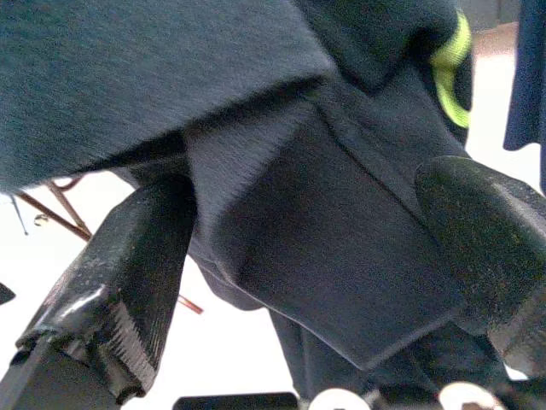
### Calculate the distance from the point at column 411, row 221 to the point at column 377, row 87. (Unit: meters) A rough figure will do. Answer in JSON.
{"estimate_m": 0.04}

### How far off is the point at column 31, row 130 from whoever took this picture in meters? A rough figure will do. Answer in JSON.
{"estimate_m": 0.07}

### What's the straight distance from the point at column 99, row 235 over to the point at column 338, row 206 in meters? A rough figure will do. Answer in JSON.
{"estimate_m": 0.07}

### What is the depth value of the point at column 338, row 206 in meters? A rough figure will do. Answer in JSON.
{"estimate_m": 0.11}

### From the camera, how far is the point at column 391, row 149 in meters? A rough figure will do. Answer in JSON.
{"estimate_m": 0.11}

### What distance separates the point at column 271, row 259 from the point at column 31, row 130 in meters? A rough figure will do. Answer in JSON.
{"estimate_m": 0.07}

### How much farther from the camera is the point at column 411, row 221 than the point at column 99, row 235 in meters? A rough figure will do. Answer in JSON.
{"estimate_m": 0.04}

